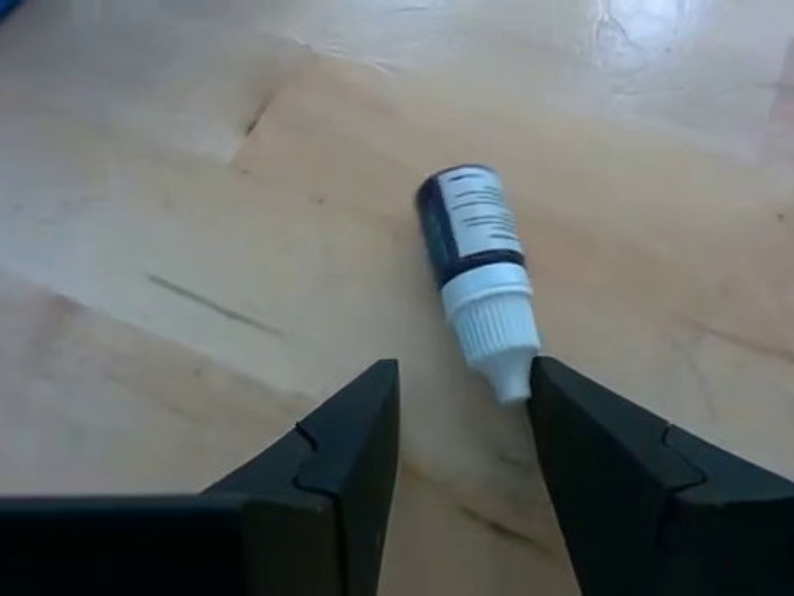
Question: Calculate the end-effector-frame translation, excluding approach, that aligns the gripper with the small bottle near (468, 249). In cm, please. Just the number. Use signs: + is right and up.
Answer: -0.3, 2.8

